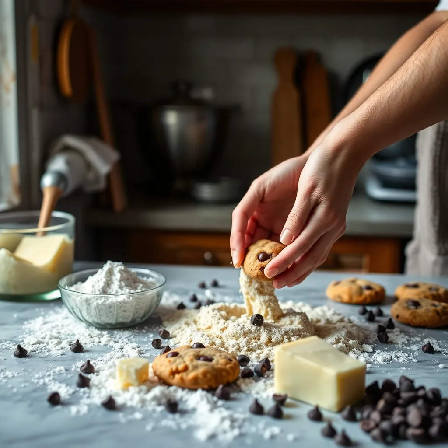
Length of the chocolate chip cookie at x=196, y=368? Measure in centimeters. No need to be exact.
roughly 9 cm
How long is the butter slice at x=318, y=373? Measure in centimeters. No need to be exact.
roughly 9 cm
